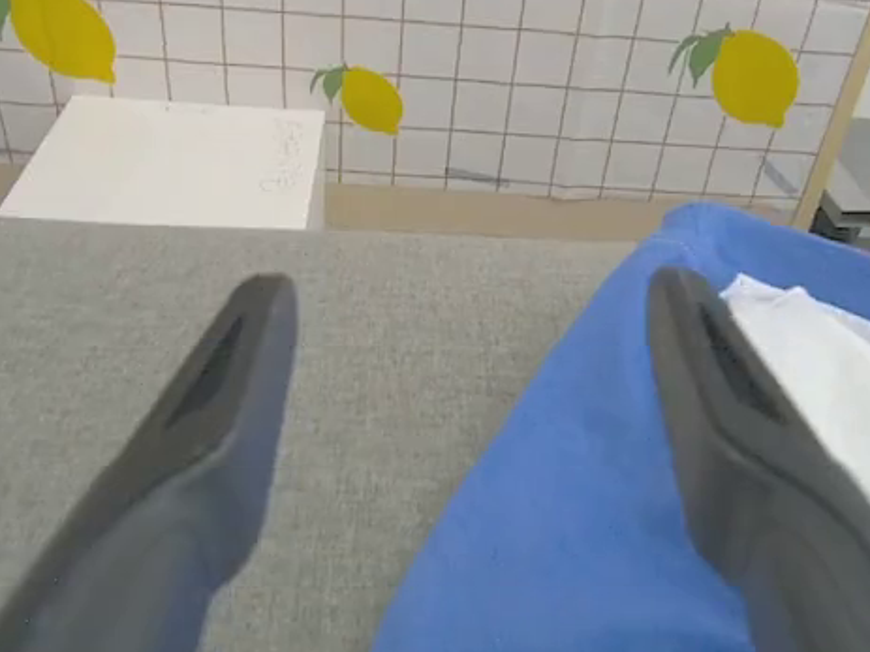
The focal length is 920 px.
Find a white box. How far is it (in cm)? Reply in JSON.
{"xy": [168, 162], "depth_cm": 73.1}
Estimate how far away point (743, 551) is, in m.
0.080
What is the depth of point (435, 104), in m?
0.813
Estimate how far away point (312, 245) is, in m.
0.313
